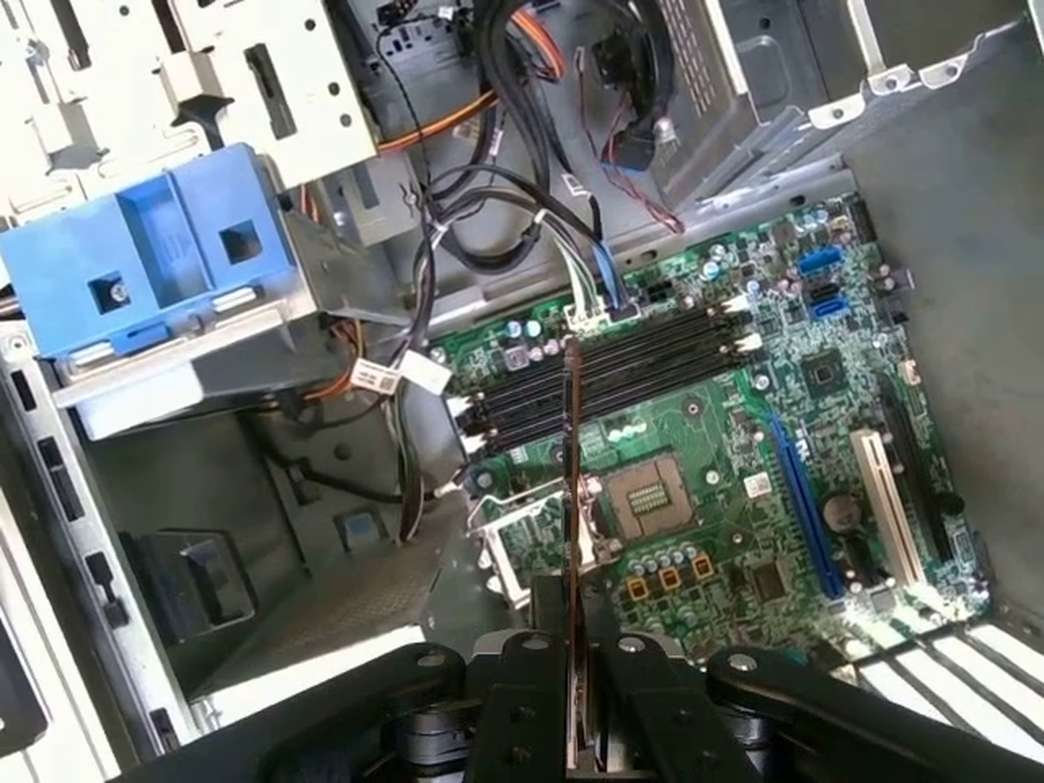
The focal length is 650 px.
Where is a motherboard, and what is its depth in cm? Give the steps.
Location: (770, 498)
Opposite edges: (470, 522), (927, 409)
Size in pixels = √((927 − 470)² + (522 − 409)²) = 471 px
Real size ≈ 24.9 cm
Depth = focal length × real size / size in pixels = 650 × 24.9 / 471 = 34.4 cm
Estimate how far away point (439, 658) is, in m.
0.108
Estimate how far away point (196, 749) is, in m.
0.082
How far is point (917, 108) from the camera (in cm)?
27.7
